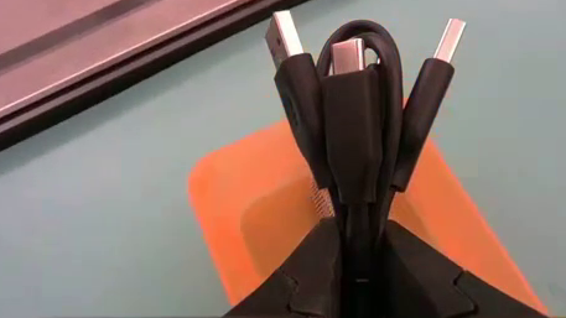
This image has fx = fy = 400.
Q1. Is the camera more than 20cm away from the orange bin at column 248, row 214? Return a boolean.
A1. True

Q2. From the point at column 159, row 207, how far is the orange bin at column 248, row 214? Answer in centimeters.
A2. 6.3

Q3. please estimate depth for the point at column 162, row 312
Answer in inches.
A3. 10.0

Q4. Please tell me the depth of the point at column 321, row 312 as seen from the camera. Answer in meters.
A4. 0.059

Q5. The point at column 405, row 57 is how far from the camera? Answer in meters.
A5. 0.312

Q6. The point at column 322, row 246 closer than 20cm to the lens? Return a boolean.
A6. True

